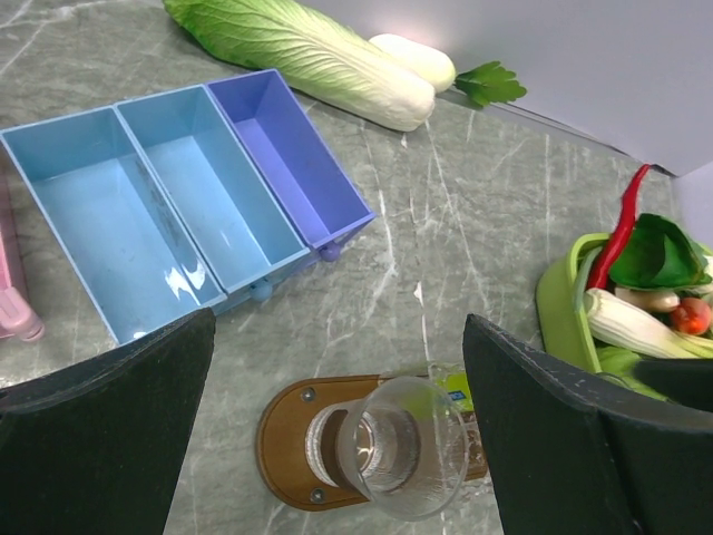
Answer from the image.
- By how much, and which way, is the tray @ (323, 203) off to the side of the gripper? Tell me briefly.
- Something like 0.029 m left.
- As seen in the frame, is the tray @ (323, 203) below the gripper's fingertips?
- No.
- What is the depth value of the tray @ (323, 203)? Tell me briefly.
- The camera is 0.434 m from the tray @ (323, 203).
